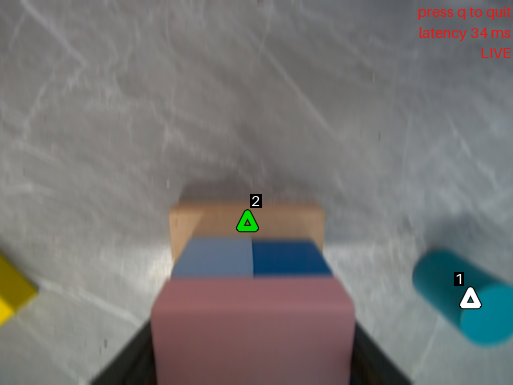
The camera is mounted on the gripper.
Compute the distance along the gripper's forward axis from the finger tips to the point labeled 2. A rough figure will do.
About 25 mm.
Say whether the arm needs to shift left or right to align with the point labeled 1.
Right.
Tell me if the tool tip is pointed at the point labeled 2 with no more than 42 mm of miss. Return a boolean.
True
